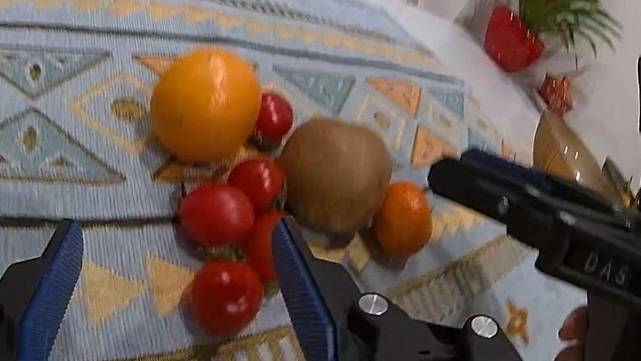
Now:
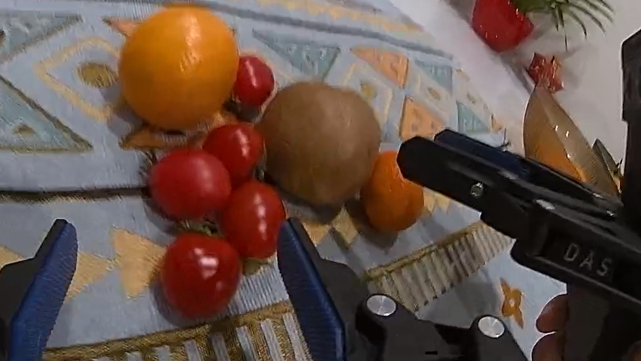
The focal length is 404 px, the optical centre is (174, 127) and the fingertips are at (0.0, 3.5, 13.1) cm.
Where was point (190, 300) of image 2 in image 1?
[215, 320]
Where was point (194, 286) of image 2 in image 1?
[220, 307]
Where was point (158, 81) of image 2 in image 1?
[188, 121]
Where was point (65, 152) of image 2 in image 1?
[101, 184]
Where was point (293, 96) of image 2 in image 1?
[310, 132]
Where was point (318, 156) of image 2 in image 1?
[334, 191]
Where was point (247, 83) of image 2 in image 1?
[268, 119]
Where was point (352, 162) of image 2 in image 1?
[364, 193]
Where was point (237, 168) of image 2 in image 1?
[259, 199]
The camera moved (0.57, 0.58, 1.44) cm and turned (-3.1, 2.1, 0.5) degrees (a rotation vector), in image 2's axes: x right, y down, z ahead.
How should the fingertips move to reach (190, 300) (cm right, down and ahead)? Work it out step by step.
In image 1: (215, 320)
Lens distortion: too large to triangulate
Depth by eye: about 12.3 cm
Right of the camera: about 0.5 cm
Down from the camera: about 5.6 cm
Offset = (right, down, depth) - fingertips = (0.5, 5.6, 12.3) - (0.0, 3.5, 13.1) = (0.5, 2.1, -0.8) cm
Between the fingers? no
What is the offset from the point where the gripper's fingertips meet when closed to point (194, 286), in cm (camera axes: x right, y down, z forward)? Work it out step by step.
In image 1: (220, 307)
Lens distortion: too large to triangulate
Depth by eye: about 12.3 cm
Right of the camera: about 0.6 cm
Down from the camera: about 5.1 cm
Offset = (right, down, depth) - fingertips = (0.6, 5.1, 12.3) - (0.0, 3.5, 13.1) = (0.6, 1.6, -0.8) cm
Between the fingers? maybe
